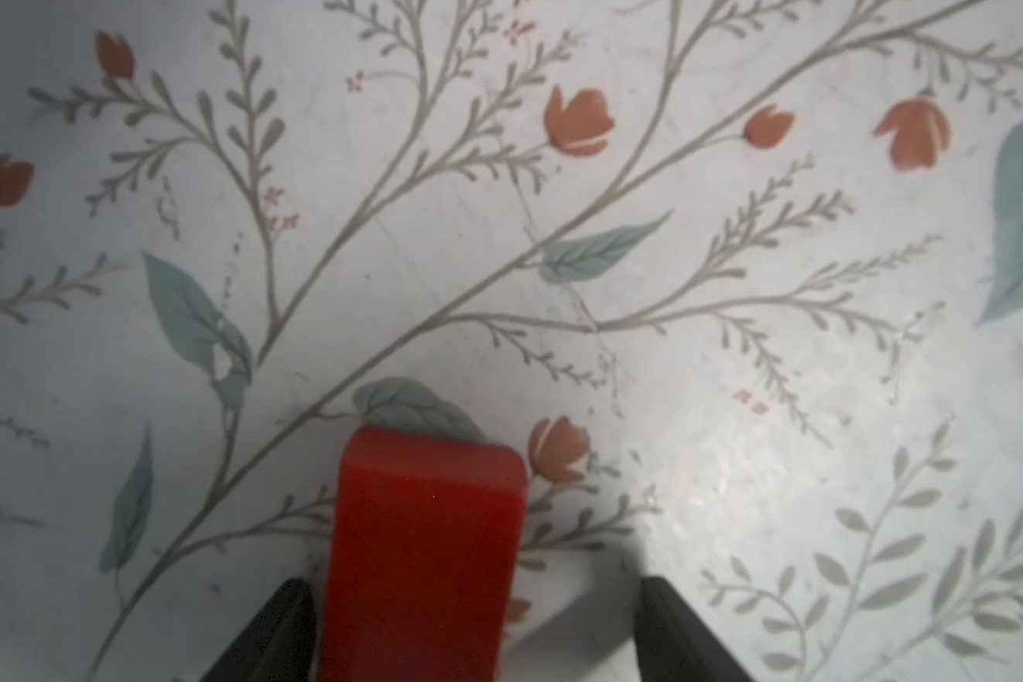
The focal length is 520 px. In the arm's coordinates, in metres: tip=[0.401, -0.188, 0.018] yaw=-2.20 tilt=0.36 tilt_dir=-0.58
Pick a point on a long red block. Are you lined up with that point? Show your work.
Long red block: pixel (432, 497)
Going straight down, the gripper lands at: (469, 602)
Offset right in the image ≈ -0.005 m
Offset up in the image ≈ 0.025 m
Image right, in the arm's axes = (cos(yaw), sin(yaw)) = (cos(-2.20), sin(-2.20)) = (-0.589, -0.808)
Image up, in the arm's axes = (-sin(yaw), cos(yaw)) = (0.808, -0.589)
Move = offset right · image right + offset up · image up = -0.005 · (-0.589, -0.808) + 0.025 · (0.808, -0.589) = (0.023, -0.011) m
New position = tip + move = (0.401, -0.188) + (0.023, -0.011) = (0.424, -0.199) m
Length of the move = √(0.023² + (-0.011)²) = 0.025 m
Lined up (within 0.02 m)? 0.025 ≥ 0.02, so no
